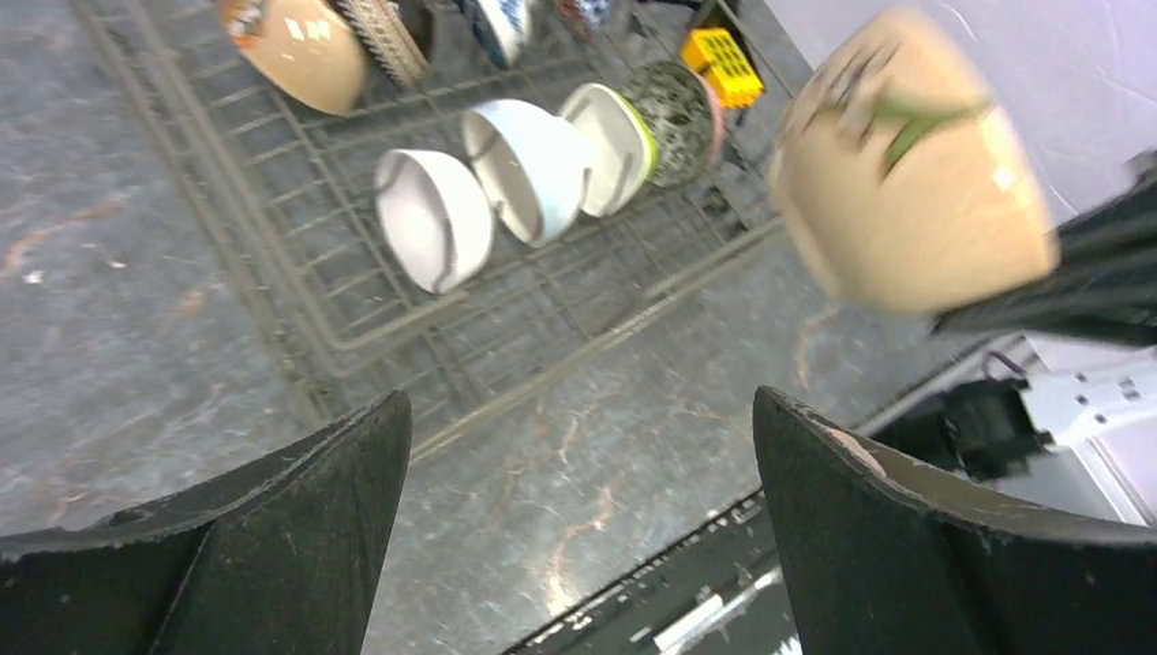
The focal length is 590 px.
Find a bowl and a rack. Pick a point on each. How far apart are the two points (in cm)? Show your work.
Bowl: pixel (431, 255), depth ≈ 47.1 cm
Rack: pixel (270, 163), depth ≈ 50.7 cm
Gap across the image ≈ 17.3 cm
Depth gap = 50.7 - 47.1 = 3.6 cm
Straight-line distance = √(gap across the image² + depth gap²) = √(17.3² + 3.6²) = 17.7 cm
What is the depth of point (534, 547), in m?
0.458
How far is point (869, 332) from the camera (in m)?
0.682
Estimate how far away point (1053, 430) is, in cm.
48.2
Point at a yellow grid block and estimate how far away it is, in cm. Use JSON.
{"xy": [712, 55], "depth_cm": 73.3}
